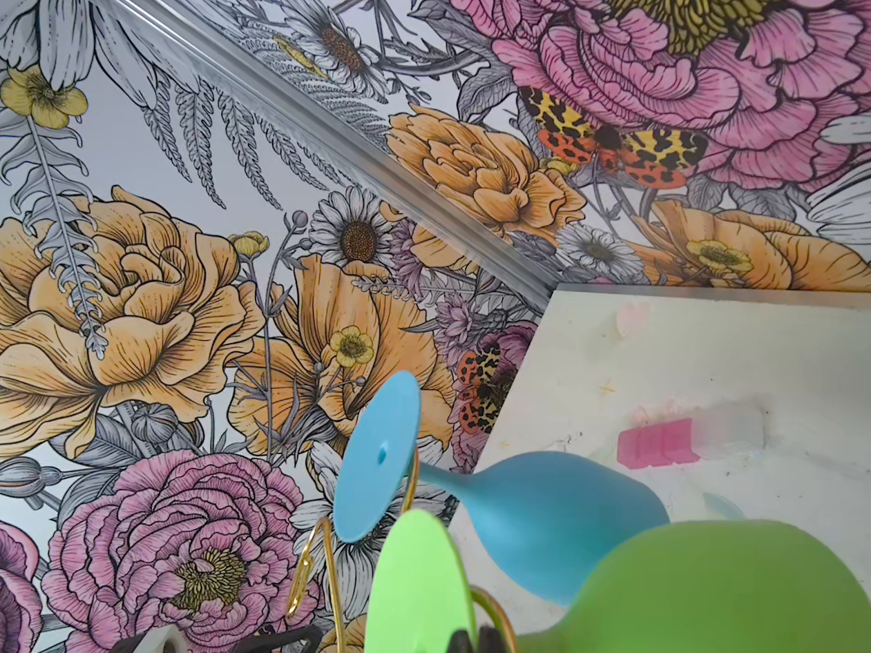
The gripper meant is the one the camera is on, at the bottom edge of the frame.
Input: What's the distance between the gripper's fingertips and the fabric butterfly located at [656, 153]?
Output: About 0.395 m straight-line.
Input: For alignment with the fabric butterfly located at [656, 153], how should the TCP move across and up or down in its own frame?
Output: You'd move 0.145 m to the right and 0.076 m up.
